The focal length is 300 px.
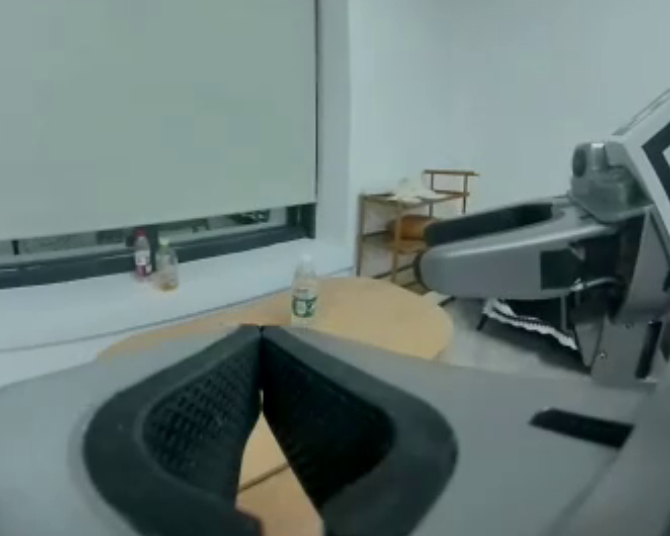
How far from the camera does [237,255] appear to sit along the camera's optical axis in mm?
1507

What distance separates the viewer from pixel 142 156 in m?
0.967

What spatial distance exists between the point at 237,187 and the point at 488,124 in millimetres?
1722

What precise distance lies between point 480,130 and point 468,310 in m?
1.179

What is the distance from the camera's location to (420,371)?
0.091 meters

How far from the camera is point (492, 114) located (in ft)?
6.076

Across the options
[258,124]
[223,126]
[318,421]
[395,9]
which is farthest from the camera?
[395,9]

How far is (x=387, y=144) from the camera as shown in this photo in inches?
64.72

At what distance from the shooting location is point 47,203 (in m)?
0.777

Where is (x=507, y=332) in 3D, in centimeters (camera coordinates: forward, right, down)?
(171.3, 94.7, 38.5)

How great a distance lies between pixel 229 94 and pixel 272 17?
47.3cm

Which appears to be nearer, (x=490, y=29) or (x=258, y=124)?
(x=258, y=124)

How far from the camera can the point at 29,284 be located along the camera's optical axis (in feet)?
2.972

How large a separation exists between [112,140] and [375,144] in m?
1.285

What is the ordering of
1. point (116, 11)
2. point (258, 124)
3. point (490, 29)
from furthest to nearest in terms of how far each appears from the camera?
point (490, 29) > point (258, 124) > point (116, 11)

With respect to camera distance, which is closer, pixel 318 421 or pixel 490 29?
pixel 318 421

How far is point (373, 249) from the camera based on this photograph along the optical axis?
1.731 meters

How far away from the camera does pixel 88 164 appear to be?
0.832 meters

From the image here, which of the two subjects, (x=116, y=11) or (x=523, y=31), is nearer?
(x=116, y=11)

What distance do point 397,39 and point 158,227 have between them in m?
1.656

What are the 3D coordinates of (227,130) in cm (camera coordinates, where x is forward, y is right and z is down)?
(117.8, -45.8, -59.2)

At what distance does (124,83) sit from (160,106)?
170 millimetres

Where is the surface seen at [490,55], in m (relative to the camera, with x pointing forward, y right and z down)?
(1.695, 1.130, -1.323)
